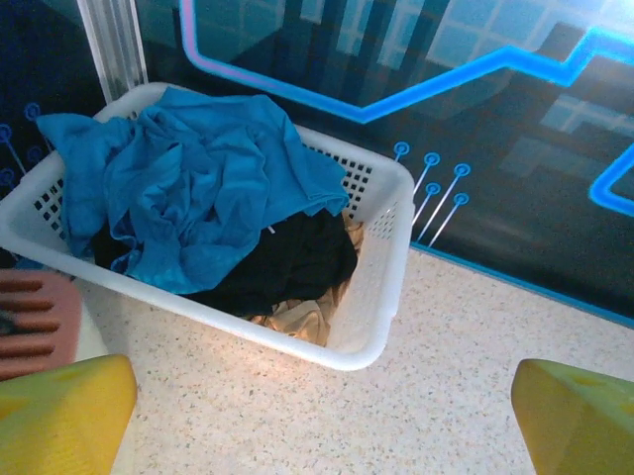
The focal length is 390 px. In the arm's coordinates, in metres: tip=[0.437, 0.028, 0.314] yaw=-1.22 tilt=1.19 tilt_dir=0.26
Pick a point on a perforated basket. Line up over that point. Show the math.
Perforated basket: pixel (385, 287)
Spot straight below the gripper: below the image
Gap right in the image: about 0.100 m
Gap up in the image: about 0.158 m
Image right, in the arm's axes = (cos(yaw), sin(yaw)) = (cos(-1.22), sin(-1.22)) = (0.344, -0.939)
Image up, in the arm's axes = (-sin(yaw), cos(yaw)) = (0.939, 0.344)
Move = gap right * image right + gap up * image up = 0.100 * (0.344, -0.939) + 0.158 * (0.939, 0.344) = (0.183, -0.040) m
New position = tip + move = (0.437, 0.028) + (0.183, -0.040) = (0.620, -0.012) m
Distance to move = sqrt(0.183^2 + (-0.040)^2) = 0.187 m
Lined up already (within 0.02 m)? 0.187 >= 0.02, so no
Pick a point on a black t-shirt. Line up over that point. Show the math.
Black t-shirt: pixel (298, 261)
Spot straight below the gripper: below the image
Gap right in the image: about 0.025 m
Gap up in the image: about 0.205 m
Image right, in the arm's axes = (cos(yaw), sin(yaw)) = (cos(-1.22), sin(-1.22)) = (0.344, -0.939)
Image up, in the arm's axes = (-sin(yaw), cos(yaw)) = (0.939, 0.344)
Move = gap right * image right + gap up * image up = 0.025 * (0.344, -0.939) + 0.205 * (0.939, 0.344) = (0.201, 0.047) m
New position = tip + move = (0.437, 0.028) + (0.201, 0.047) = (0.638, 0.075) m
Distance to move = sqrt(0.201^2 + 0.047^2) = 0.206 m
Lined up already (within 0.02 m)? 0.206 >= 0.02, so no
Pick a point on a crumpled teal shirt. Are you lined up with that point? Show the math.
Crumpled teal shirt: pixel (199, 189)
Spot straight below the gripper: below the image
Gap right in the image: about -0.084 m
Gap up in the image: about 0.253 m
Image right, in the arm's axes = (cos(yaw), sin(yaw)) = (cos(-1.22), sin(-1.22)) = (0.344, -0.939)
Image up, in the arm's axes = (-sin(yaw), cos(yaw)) = (0.939, 0.344)
Move = gap right * image right + gap up * image up = -0.084 * (0.344, -0.939) + 0.253 * (0.939, 0.344) = (0.209, 0.166) m
New position = tip + move = (0.437, 0.028) + (0.209, 0.166) = (0.646, 0.194) m
Distance to move = sqrt(0.209^2 + 0.166^2) = 0.267 m
Lined up (within 0.02 m)? 0.267 >= 0.02, so no
